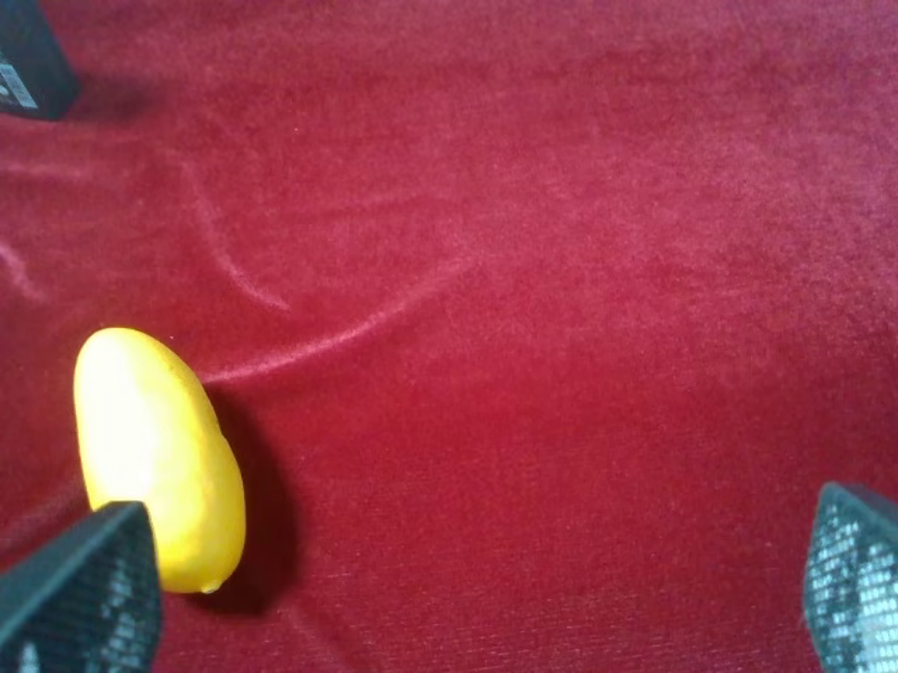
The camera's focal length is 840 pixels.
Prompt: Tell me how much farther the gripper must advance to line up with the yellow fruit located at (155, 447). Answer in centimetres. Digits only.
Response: 19.5

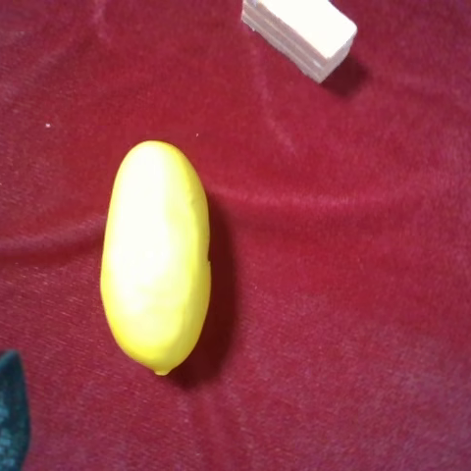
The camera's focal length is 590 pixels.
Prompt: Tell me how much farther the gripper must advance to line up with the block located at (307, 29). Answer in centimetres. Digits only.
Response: 26.0

